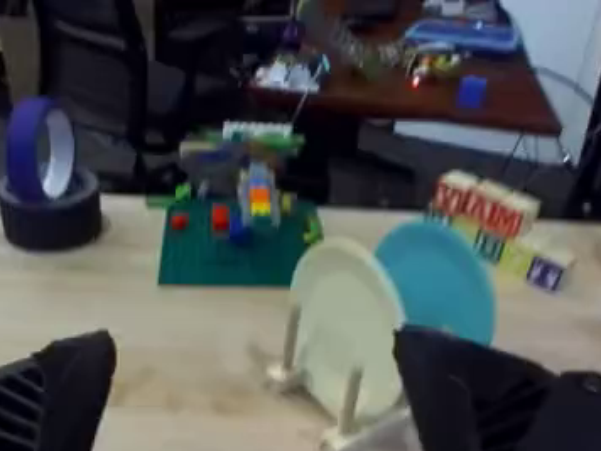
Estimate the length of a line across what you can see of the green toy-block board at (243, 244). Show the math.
Real size ≈ 13.9 cm
Endpoints: (162, 244), (306, 244)
Apparent size = 306 - 162 = 144 px
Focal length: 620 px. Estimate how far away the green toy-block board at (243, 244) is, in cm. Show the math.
Distance = focal length · real size / apparent size = 620 · 13.9 / 144 = 59.8 cm
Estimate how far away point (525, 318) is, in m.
0.537
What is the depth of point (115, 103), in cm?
193.1
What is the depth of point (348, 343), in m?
0.394
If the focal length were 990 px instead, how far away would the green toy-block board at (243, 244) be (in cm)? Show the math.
Distance = focal length · real size / apparent size = 990 · 13.9 / 144 = 95.6 cm
